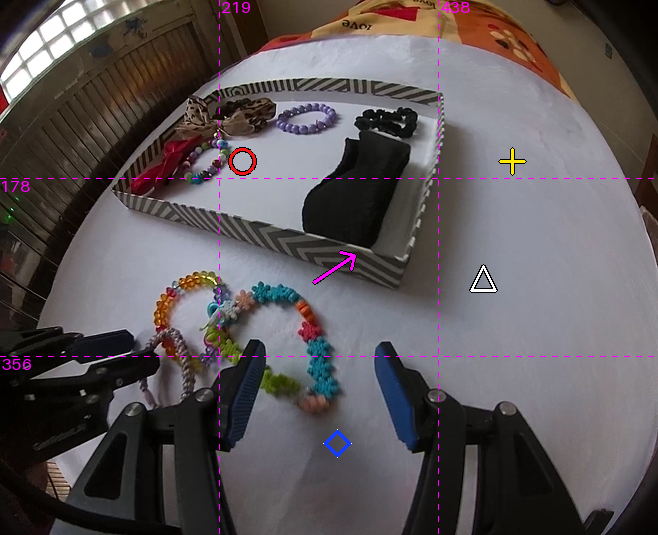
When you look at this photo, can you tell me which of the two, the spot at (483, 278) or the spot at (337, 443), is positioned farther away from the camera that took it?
spot at (483, 278)
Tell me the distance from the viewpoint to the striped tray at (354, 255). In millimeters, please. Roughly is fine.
130
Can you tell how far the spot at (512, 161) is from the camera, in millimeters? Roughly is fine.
181
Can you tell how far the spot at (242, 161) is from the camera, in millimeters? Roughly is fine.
228
